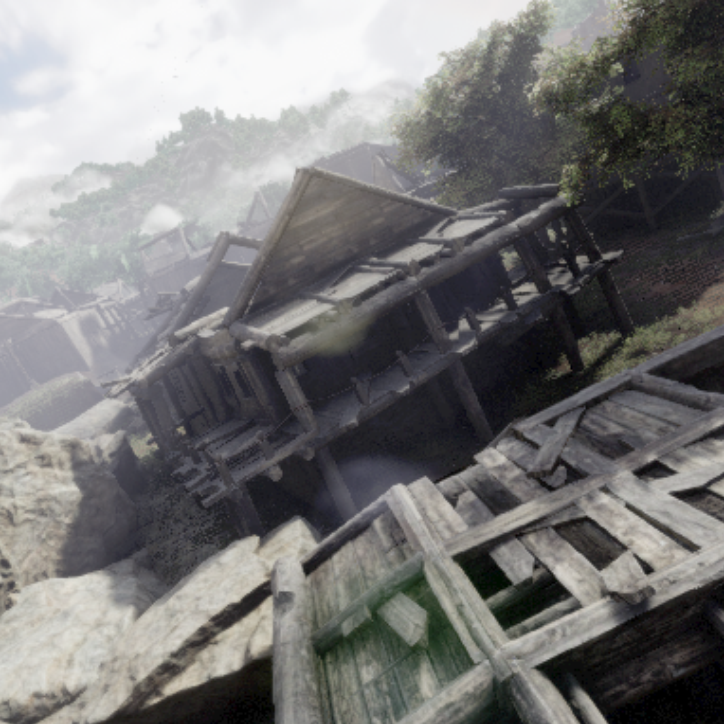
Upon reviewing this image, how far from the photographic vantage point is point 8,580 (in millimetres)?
15142

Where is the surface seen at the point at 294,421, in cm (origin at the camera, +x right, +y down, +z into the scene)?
(-189, 169, 1676)

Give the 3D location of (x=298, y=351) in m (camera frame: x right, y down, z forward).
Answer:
(-1.59, -0.23, 15.07)

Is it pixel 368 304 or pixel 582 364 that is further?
pixel 582 364

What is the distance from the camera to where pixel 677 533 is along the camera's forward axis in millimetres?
6178

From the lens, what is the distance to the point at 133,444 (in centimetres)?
3239

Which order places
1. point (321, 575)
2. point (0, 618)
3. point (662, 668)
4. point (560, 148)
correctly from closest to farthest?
1. point (662, 668)
2. point (321, 575)
3. point (0, 618)
4. point (560, 148)

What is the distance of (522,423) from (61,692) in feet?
31.2

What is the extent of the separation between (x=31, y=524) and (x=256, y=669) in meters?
10.5

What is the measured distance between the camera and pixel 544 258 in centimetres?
2195

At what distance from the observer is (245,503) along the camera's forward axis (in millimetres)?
14113

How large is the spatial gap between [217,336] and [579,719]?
591 inches

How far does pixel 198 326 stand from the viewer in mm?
21378

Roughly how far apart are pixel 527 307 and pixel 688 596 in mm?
13184

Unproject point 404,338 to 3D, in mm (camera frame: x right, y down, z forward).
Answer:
(1283, -685, 18611)

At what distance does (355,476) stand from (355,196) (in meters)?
8.47

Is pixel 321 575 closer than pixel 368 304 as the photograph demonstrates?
Yes

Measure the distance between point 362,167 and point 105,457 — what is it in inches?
1872

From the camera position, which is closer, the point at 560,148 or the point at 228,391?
the point at 228,391

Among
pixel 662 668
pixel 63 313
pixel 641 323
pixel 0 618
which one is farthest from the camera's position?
pixel 63 313

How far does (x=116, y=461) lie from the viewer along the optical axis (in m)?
24.1

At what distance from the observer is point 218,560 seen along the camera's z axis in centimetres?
1284

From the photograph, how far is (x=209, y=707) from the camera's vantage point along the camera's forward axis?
33.9ft
